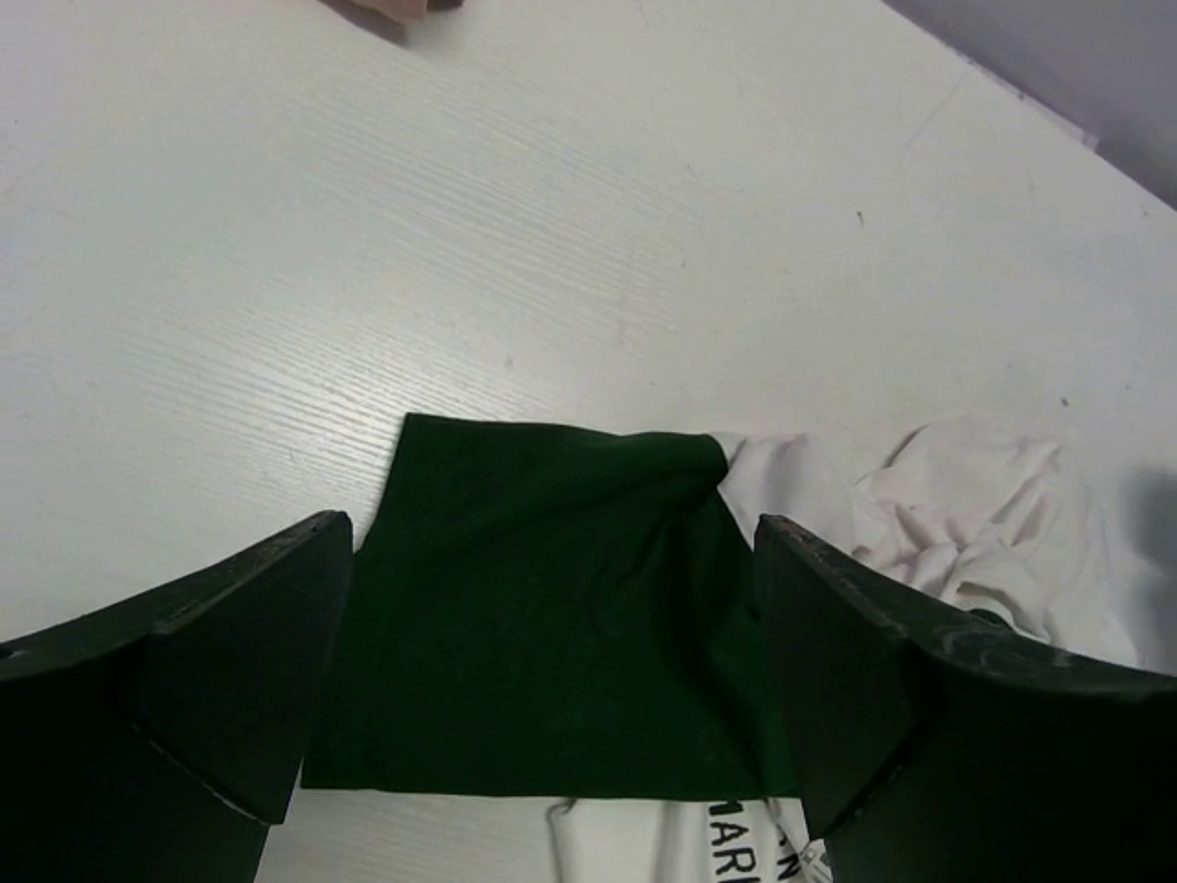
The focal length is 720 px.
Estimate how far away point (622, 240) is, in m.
0.391
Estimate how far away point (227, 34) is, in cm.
33.0
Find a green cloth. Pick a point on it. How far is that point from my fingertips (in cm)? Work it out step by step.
Where the fingertips would meet: at (548, 529), depth ≈ 14.9 cm
Green cloth: at (554, 639), depth ≈ 34.0 cm
Forward = object depth − fingertip depth = 34.0 − 14.9 = 19.1 cm
Right of the fingertips ≈ -0.4 cm
Down from the fingertips ≈ 7.3 cm
Straight-line distance = √(forward² + right² + down²) = √(19.1² + (-0.4)² + 7.3²) = 20.5 cm
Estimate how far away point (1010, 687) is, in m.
0.061
